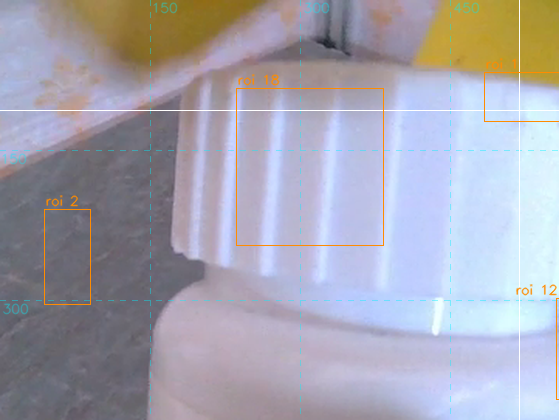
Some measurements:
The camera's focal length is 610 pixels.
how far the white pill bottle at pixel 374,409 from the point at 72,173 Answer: roughly 19.2 inches
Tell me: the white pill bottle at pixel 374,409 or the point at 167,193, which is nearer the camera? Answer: the white pill bottle at pixel 374,409
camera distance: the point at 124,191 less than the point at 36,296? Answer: nope
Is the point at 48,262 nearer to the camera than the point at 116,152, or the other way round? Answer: the point at 48,262
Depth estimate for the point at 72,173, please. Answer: roughly 19.7 inches
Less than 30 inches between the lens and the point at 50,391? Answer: yep
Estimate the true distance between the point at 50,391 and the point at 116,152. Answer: roughly 9.5 inches
